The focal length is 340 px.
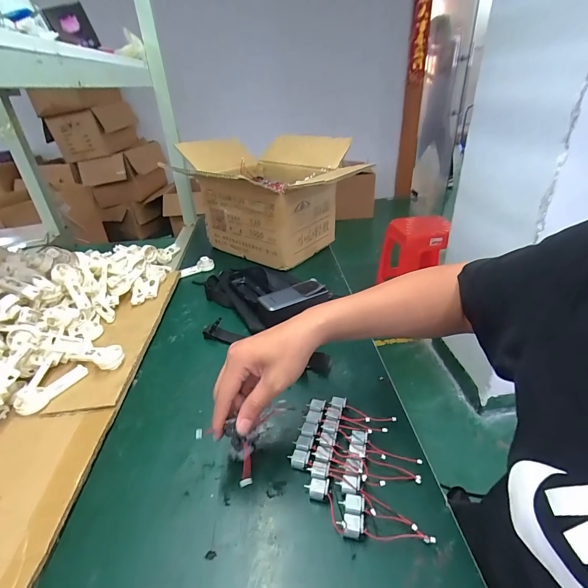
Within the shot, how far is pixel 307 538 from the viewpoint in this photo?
338 mm

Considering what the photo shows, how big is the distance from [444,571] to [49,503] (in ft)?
1.29

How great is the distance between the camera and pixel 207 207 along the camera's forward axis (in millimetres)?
883

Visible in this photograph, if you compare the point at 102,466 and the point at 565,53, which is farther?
the point at 565,53

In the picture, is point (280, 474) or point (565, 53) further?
point (565, 53)

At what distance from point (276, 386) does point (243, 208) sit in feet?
1.79

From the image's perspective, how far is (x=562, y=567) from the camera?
0.743 ft

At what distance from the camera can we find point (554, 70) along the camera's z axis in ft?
3.51

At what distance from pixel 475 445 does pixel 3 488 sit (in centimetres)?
133.0

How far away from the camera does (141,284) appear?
28.37 inches

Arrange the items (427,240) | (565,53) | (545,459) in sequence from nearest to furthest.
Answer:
(545,459) < (565,53) < (427,240)

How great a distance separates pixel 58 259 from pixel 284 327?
591mm

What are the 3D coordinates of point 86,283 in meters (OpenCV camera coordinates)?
(-0.381, -0.019, 0.625)

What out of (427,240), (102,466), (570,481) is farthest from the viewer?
(427,240)

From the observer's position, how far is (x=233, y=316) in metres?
0.66

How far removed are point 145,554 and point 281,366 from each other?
220mm

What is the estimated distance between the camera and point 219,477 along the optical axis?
1.275ft

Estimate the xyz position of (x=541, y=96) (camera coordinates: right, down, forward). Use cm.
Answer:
(81.4, -64.7, 111.8)

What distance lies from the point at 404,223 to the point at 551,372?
1825mm

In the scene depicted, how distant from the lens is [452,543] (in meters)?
0.33

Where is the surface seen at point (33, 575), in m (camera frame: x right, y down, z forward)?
(-0.231, 0.250, 0.303)

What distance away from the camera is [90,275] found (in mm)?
661

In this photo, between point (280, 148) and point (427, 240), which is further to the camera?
point (427, 240)
